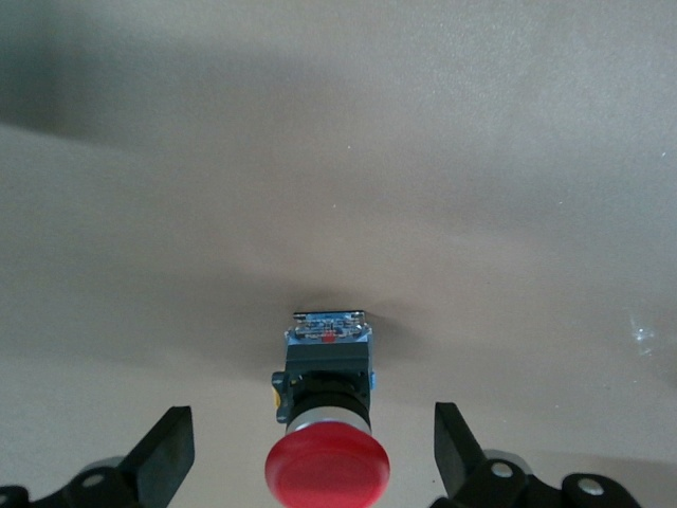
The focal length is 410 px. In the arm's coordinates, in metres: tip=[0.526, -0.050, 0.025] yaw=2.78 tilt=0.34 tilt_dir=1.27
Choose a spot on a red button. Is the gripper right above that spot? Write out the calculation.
Red button: pixel (327, 464)
Going straight down, the gripper lands at: (318, 355)
Offset right in the picture: about 0.006 m
Offset up in the picture: about 0.018 m (measured in the arm's xy plane; from this camera angle, the point appears below the landing spot)
Picture right, in the arm's axes = (cos(yaw), sin(yaw)) = (cos(2.78), sin(2.78)) = (-0.935, 0.354)
Picture up, in the arm's axes = (-sin(yaw), cos(yaw)) = (-0.354, -0.935)
Move = offset right * picture right + offset up * picture up = 0.006 * (-0.935, 0.354) + 0.018 * (-0.354, -0.935) = (-0.012, -0.015) m
Target = tip + move = (0.526, -0.050) + (-0.012, -0.015) = (0.514, -0.065) m
Distance to move = sqrt((-0.012)^2 + (-0.015)^2) = 0.019 m
Lined up (within 0.02 m)? 0.019 < 0.02, so yes
